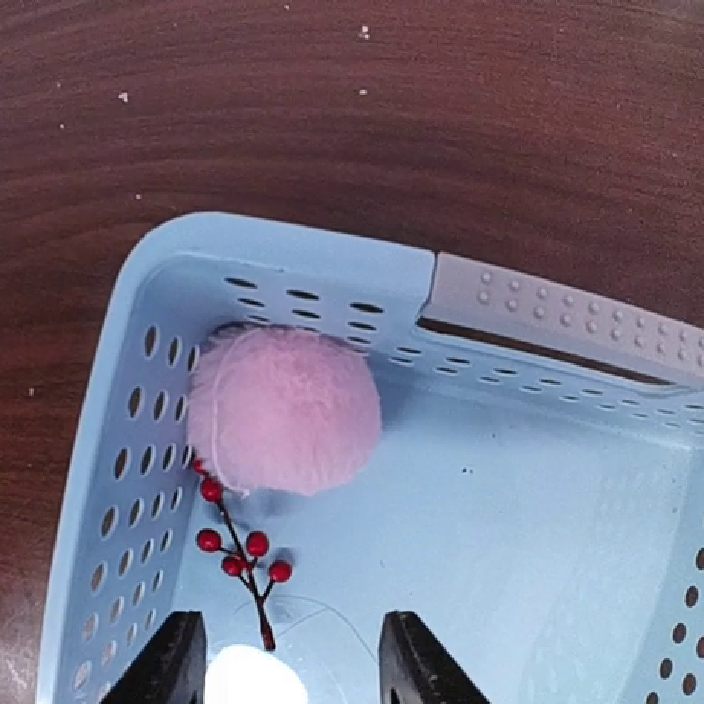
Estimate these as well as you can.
- From the camera's view, does the holey blue basket at (562, 510) sit left or right of the gripper?
= right
- Would the fluffy pink ball be too far for the gripper if its fingertips can move just 0.03 m? Return a boolean.
= true
- Toward which side of the frame must the holey blue basket at (562, 510) be moved to get to the red berry sprig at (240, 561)? Say left or right.
= left
